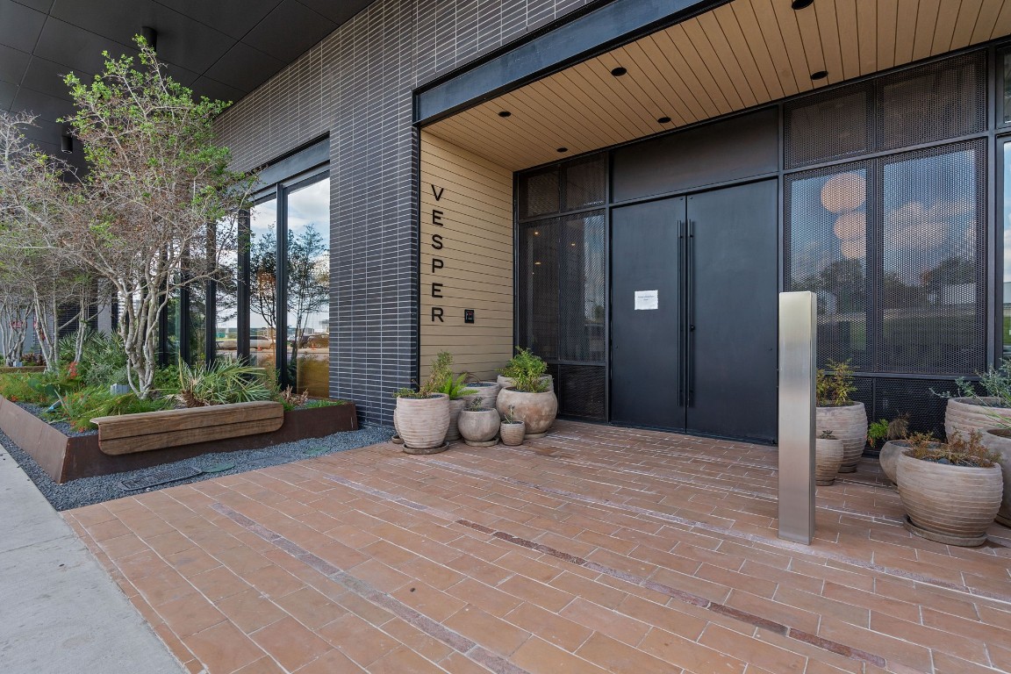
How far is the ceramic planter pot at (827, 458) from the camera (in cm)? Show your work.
Edges: (830, 438), (828, 485)
True span ≈ 31.9 cm
Span in the image = sqrt((830 - 828)^2 + (485 - 438)^2) = 47 px
Focal length ≈ 480 px
Distance = focal length * true span / span in the image = 480 * 31.9 / 47 = 325.8 cm
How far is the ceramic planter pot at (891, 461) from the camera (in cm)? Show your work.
Edges: (906, 439), (890, 482)
True span ≈ 30.1 cm
Span in the image = sqrt((906 - 890)^2 + (482 - 439)^2) = 46 px
Distance = focal length * true span / span in the image = 480 * 30.1 / 46 = 314.1 cm
